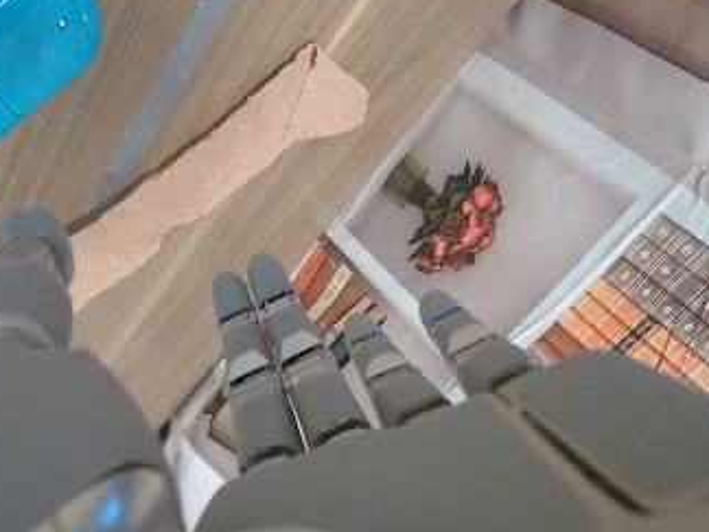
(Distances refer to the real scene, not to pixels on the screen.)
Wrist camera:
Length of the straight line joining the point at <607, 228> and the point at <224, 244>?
It comes to 0.301 meters.
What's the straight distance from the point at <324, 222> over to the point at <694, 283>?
My estimate is 0.295 meters.
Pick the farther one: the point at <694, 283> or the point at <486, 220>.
The point at <486, 220>.
